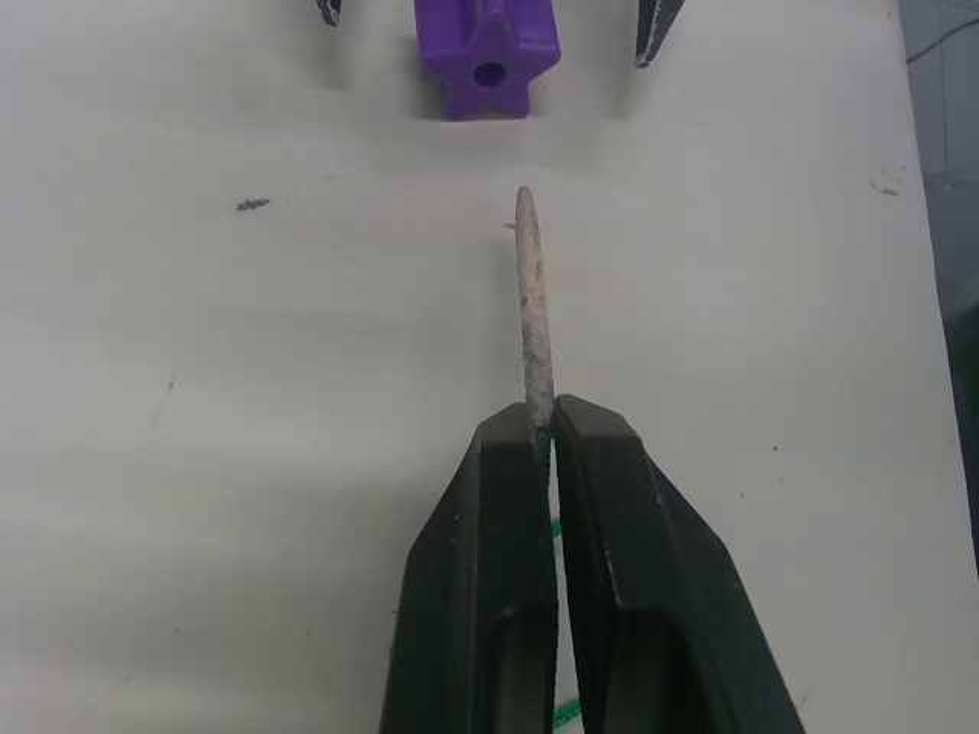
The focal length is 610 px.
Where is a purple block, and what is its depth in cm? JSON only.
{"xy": [484, 46], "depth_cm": 12.6}
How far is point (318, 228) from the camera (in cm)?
13.4
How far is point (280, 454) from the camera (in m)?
0.117
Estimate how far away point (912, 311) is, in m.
0.137
